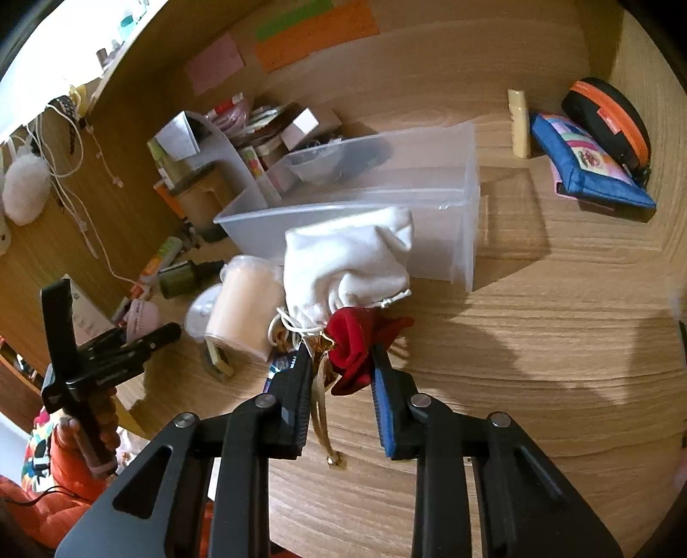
**What's the distance from my viewpoint to the spot at pixel 311,221? Round it.**
21 cm.

**What's the distance from my viewpoint to the spot at pixel 367,125? Round it.**
38 cm.

**What's the distance from my viewpoint to the spot at pixel 158,222? Round it.**
44 cm.

**What's the distance from my viewpoint to the spot at pixel 295,112? Round it.**
39 cm.

**What's the distance from my viewpoint to the spot at pixel 240,183? Round it.**
40 cm.

**What's the distance from my viewpoint to the spot at pixel 380,395? Round it.**
8 cm.

